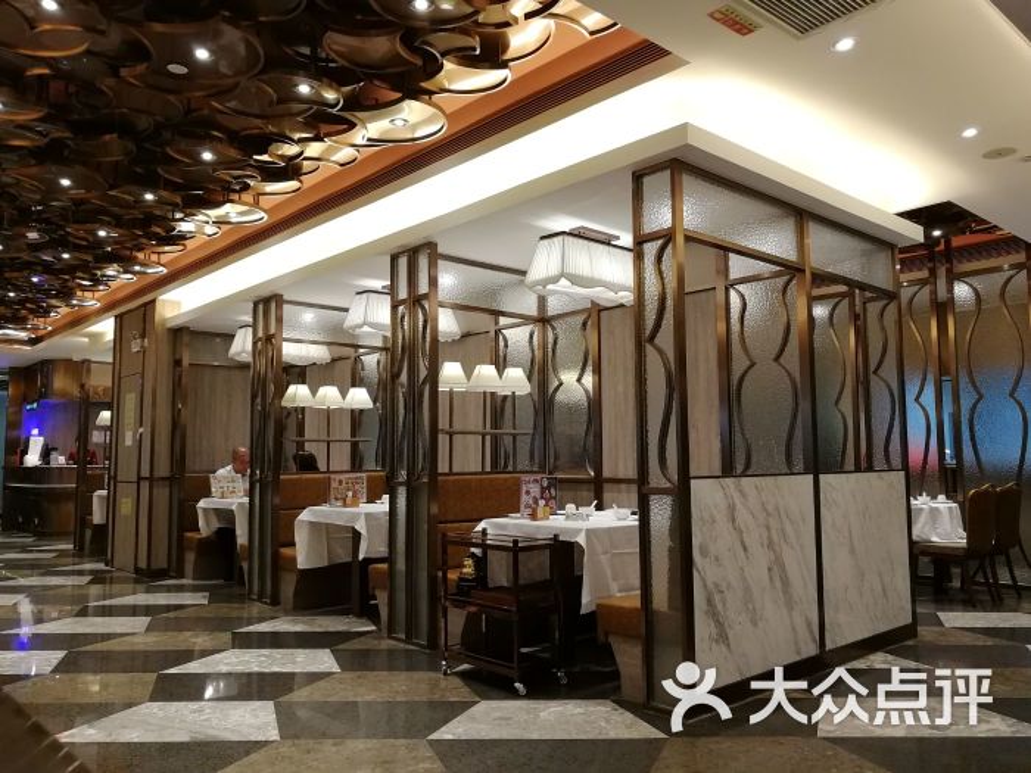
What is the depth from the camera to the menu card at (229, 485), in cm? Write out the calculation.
Edges: (210, 483), (248, 483)
Real size parallel to the image plane ≈ 36.9 cm
Size in pixels = 248 - 210 = 38 px
Focal length ≈ 800 px
Depth = focal length · real size / size in pixels = 800 · 36.9 / 38 = 776.8 cm
